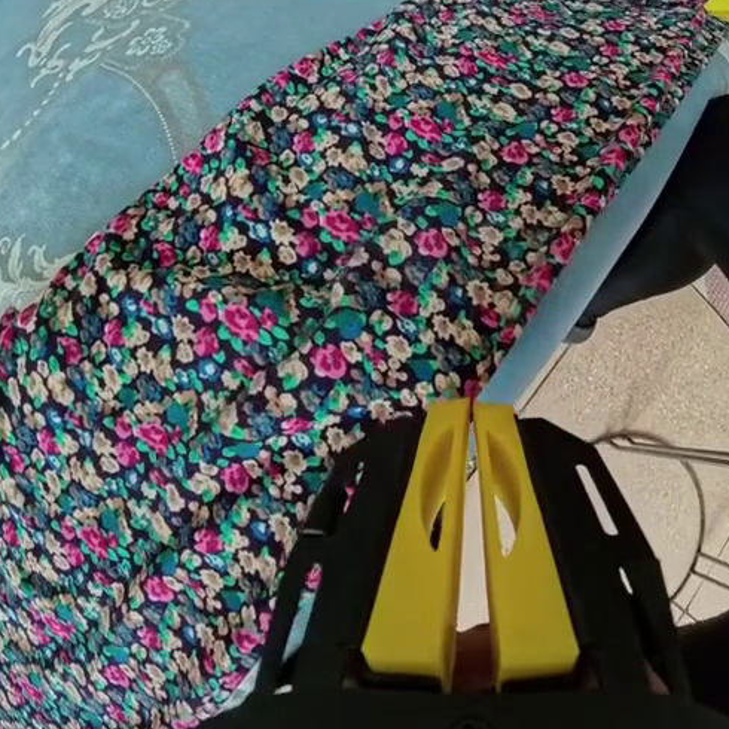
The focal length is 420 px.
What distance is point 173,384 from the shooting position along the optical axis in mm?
229

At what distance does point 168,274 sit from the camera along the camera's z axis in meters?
0.24

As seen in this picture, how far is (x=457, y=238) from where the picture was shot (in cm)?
23.5

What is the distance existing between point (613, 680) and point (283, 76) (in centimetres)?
34.9

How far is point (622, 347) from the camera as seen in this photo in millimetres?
812

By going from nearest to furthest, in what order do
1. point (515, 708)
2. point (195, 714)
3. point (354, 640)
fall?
point (515, 708) → point (354, 640) → point (195, 714)

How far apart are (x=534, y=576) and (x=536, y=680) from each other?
0.064 ft

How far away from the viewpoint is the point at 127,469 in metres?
0.23

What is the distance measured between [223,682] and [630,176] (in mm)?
415

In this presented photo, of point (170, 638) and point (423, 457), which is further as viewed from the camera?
point (170, 638)

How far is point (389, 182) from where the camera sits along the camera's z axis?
244 mm

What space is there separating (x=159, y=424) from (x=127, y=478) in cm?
4.0

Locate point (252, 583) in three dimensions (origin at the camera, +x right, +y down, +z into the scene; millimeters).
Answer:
(-67, 115, 209)

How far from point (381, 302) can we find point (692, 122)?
0.33 metres

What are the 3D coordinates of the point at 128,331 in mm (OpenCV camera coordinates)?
(-138, -22, 231)

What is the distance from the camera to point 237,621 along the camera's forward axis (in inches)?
8.05

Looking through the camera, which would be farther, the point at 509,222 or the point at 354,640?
the point at 509,222

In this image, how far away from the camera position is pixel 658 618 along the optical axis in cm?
5.2

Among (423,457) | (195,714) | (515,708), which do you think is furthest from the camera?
(195,714)

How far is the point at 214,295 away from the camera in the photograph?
23.3 cm

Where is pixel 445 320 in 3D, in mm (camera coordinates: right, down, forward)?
(43, -24, 224)

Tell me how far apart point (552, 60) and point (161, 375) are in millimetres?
345

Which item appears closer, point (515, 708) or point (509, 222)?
point (515, 708)
